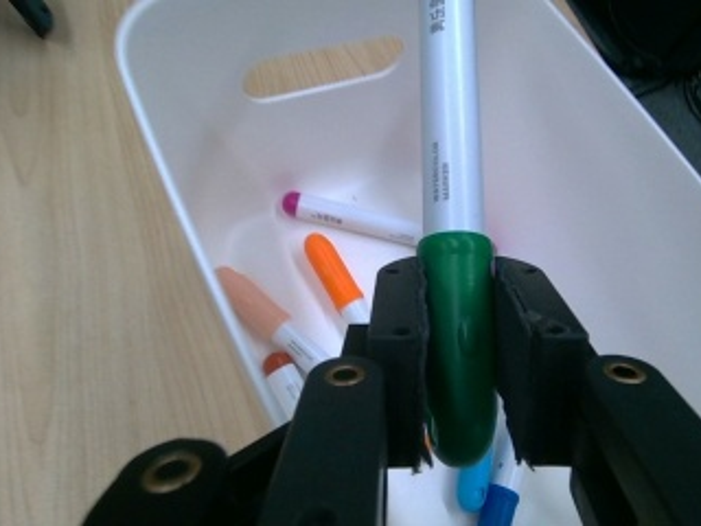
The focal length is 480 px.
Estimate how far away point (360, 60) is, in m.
0.374
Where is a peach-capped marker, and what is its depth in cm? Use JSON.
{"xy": [266, 318], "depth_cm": 25.5}
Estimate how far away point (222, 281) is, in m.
0.256
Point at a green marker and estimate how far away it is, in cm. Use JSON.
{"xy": [454, 246], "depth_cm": 10.1}
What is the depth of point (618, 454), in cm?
6.0
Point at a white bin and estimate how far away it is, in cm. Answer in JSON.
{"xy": [603, 211], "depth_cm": 23.7}
